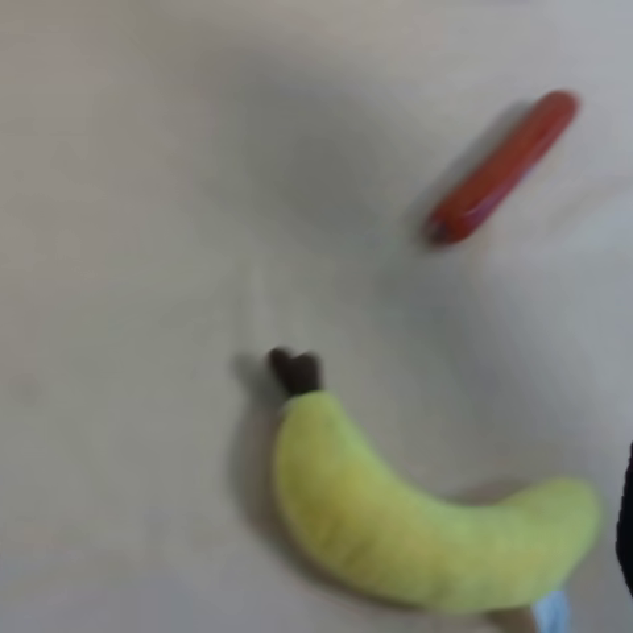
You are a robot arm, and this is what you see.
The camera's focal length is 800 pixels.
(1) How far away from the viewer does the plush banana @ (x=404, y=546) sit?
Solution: About 34.0 cm.
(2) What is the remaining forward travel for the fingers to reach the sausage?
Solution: About 36.6 cm.
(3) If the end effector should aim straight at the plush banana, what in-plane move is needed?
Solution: 5.0 cm right, 15.0 cm down.
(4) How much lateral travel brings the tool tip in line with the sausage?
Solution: 11.3 cm right.
